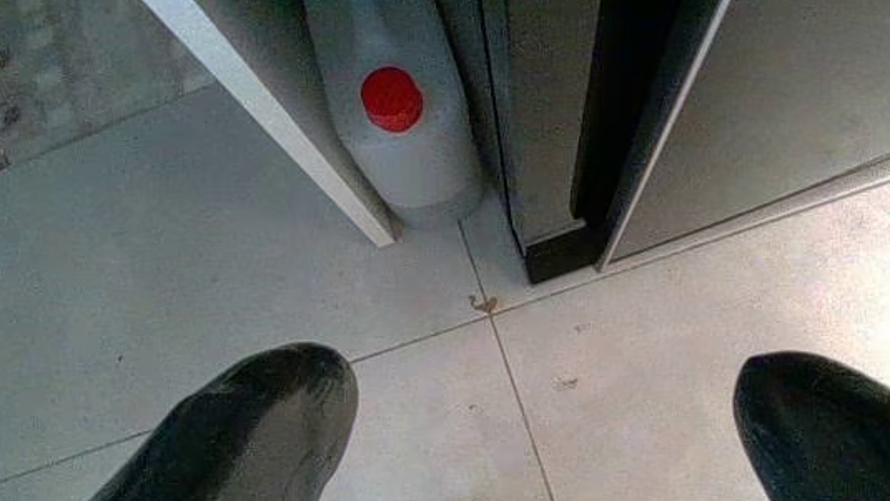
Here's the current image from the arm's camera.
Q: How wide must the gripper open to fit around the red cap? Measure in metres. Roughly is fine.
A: 0.04 meters
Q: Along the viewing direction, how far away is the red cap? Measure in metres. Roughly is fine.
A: 0.49 meters
